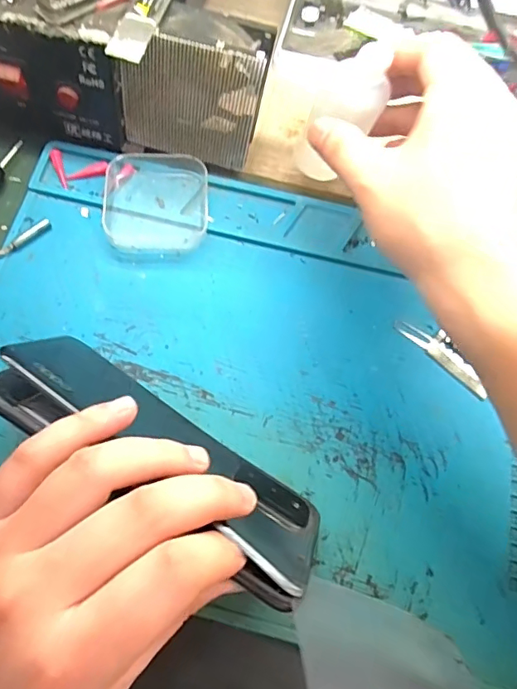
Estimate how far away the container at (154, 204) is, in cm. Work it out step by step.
Edges: (102, 204), (208, 204)
Actual span ~ 6.6 cm
Span in the image = 208 - 102 = 106 px
Focal length ~ 510 px
Distance from the camera = focal length * actual span / span in the image = 510 * 6.6 / 106 = 31.8 cm
